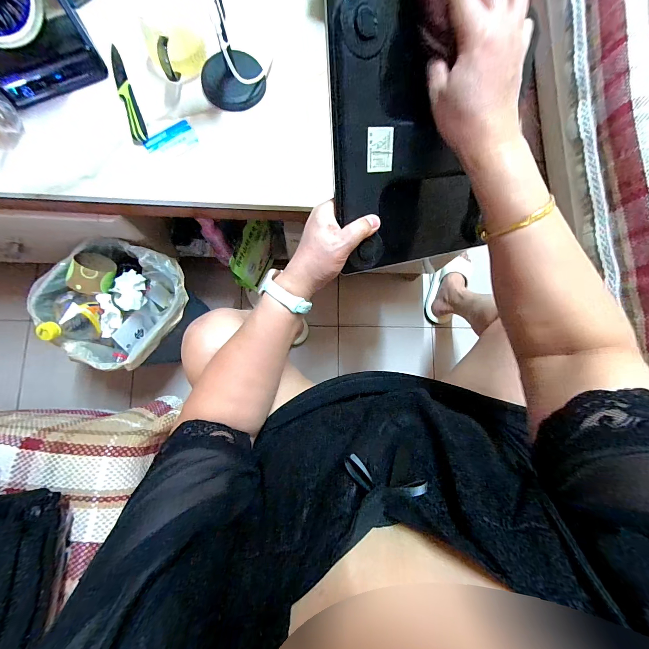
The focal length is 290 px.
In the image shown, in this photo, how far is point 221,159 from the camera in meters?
0.51

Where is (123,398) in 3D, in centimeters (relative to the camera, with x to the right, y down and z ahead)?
(-57.0, 21.0, 82.7)

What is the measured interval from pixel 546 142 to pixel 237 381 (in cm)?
127.4

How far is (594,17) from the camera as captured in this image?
0.76m

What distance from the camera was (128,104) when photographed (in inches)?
19.43

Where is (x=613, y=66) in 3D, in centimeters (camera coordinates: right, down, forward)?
(71.4, -63.7, 72.1)

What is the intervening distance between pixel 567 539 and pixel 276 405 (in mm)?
329

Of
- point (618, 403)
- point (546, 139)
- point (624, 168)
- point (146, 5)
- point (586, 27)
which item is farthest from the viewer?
point (546, 139)

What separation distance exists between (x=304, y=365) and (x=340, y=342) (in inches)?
5.30

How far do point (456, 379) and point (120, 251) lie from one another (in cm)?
71.7

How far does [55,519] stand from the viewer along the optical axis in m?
0.42

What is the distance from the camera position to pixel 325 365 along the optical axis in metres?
0.88

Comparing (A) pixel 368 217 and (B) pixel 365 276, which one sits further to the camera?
(B) pixel 365 276

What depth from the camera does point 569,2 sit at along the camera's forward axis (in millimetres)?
816

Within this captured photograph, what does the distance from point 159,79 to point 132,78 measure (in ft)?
0.15

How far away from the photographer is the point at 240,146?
1.718 ft

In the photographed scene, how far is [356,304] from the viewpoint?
0.92 meters

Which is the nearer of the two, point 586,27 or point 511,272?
point 511,272

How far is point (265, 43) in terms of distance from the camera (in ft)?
1.81

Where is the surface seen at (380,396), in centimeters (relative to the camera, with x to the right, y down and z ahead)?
(7.2, 9.3, 37.4)

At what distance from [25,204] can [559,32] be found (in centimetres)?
142.6

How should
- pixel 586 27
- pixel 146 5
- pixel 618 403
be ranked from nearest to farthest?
pixel 618 403
pixel 146 5
pixel 586 27

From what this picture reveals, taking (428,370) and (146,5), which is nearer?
(146,5)
